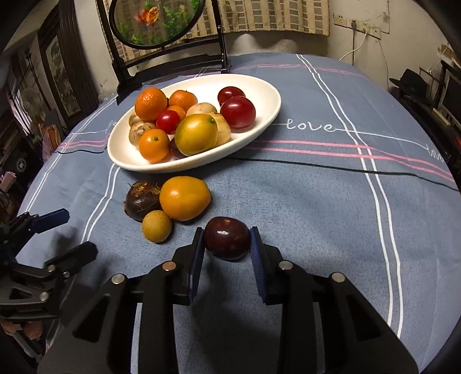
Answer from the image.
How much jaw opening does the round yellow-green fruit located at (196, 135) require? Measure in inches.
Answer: ~1.5 inches
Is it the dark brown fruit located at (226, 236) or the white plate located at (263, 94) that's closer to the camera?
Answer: the dark brown fruit
